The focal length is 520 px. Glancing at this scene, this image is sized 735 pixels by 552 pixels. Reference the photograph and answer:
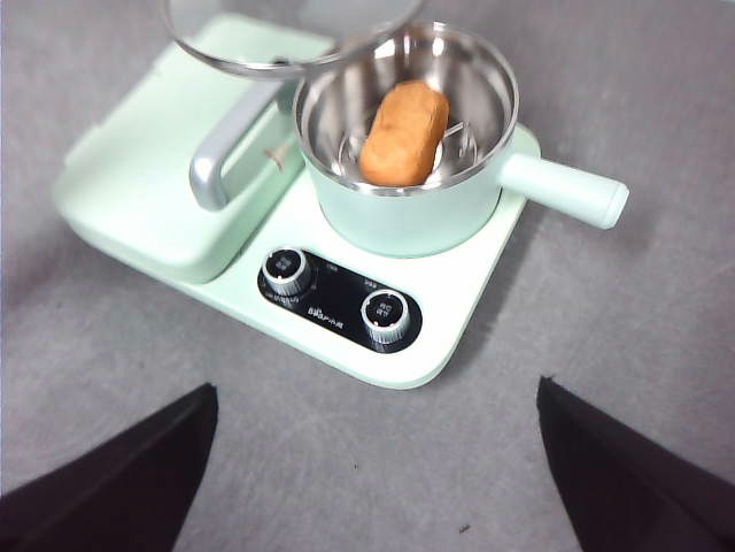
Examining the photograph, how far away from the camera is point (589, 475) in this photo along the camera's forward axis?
9.6 cm

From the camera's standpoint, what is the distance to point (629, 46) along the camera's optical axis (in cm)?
56.8

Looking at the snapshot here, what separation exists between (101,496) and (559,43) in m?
0.630

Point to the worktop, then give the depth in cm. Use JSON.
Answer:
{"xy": [644, 346], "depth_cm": 40.5}

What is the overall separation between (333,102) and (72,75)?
0.436 m

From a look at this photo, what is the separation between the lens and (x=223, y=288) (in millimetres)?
403

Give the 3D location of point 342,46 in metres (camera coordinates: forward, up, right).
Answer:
(0.369, 0.162, -0.024)

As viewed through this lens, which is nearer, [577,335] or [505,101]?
[505,101]

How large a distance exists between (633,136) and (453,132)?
8.85 inches

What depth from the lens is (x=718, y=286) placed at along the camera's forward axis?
1.388ft

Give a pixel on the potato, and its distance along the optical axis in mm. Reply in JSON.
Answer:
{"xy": [405, 132], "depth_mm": 356}

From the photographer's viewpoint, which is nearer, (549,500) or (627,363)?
(549,500)

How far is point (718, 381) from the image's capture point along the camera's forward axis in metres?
0.387

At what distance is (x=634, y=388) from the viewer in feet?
1.279

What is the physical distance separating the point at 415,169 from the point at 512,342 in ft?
0.535

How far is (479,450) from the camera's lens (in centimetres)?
37.8

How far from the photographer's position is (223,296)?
39.9cm

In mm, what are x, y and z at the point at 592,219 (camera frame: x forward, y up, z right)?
(340, 36, 141)

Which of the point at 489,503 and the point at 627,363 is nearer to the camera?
the point at 489,503
